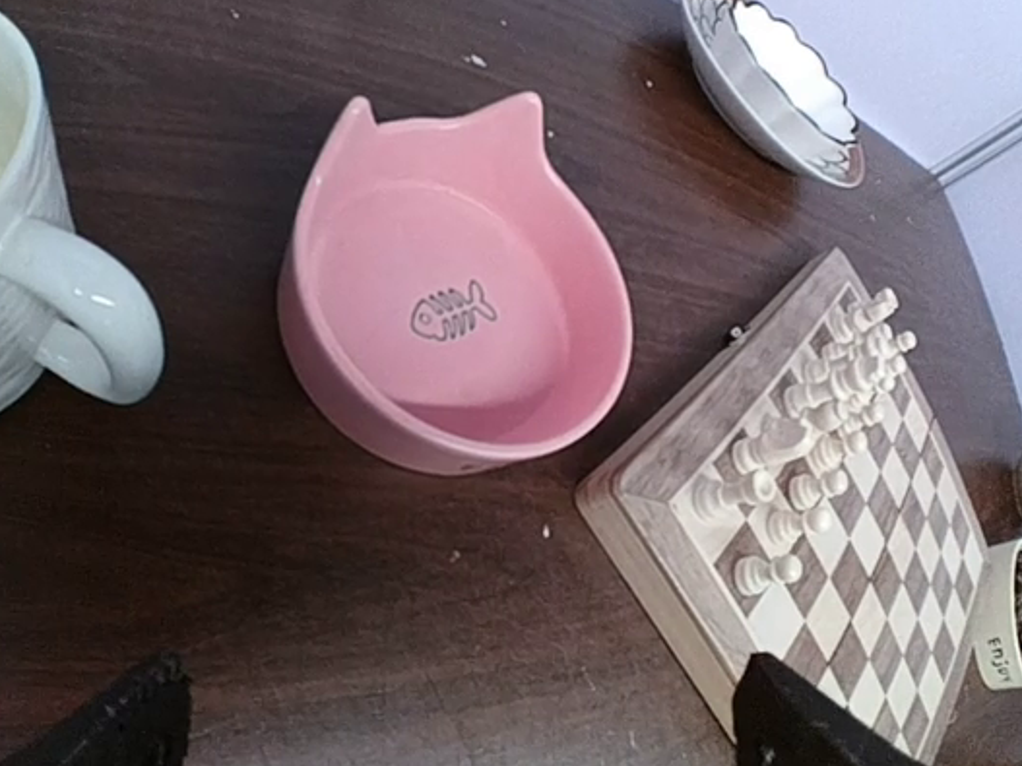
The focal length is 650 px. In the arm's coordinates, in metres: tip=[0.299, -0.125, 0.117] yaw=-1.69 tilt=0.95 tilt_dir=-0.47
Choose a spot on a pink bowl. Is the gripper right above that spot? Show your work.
Pink bowl: pixel (454, 301)
Going straight down, the gripper lands at: (305, 670)
Gap right in the image ≈ 0.041 m
Gap up in the image ≈ 0.133 m
Image right, in the arm's axes = (cos(yaw), sin(yaw)) = (cos(-1.69), sin(-1.69)) = (-0.119, -0.993)
Image up, in the arm's axes = (-sin(yaw), cos(yaw)) = (0.993, -0.119)
Move = gap right * image right + gap up * image up = 0.041 * (-0.119, -0.993) + 0.133 * (0.993, -0.119) = (0.127, -0.057) m
Goal = tip + move = (0.299, -0.125) + (0.127, -0.057) = (0.426, -0.182) m
Distance to move = sqrt(0.127^2 + (-0.057)^2) = 0.139 m
Lined up (within 0.02 m)? 0.139 >= 0.02, so no
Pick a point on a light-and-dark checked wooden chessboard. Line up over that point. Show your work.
Light-and-dark checked wooden chessboard: pixel (869, 627)
Going straight down, the gripper lands at: (305, 670)
Gap right in the image ≈ 0.276 m
Gap up in the image ≈ 0.004 m
Image right, in the arm's axes = (cos(yaw), sin(yaw)) = (cos(-1.69), sin(-1.69)) = (-0.119, -0.993)
Image up, in the arm's axes = (-sin(yaw), cos(yaw)) = (0.993, -0.119)
Move = gap right * image right + gap up * image up = 0.276 * (-0.119, -0.993) + 0.004 * (0.993, -0.119) = (-0.029, -0.275) m
Goal = tip + move = (0.299, -0.125) + (-0.029, -0.275) = (0.270, -0.400) m
Distance to move = sqrt((-0.029)^2 + (-0.275)^2) = 0.277 m
Already lined up (within 0.02 m)? 0.277 >= 0.02, so no
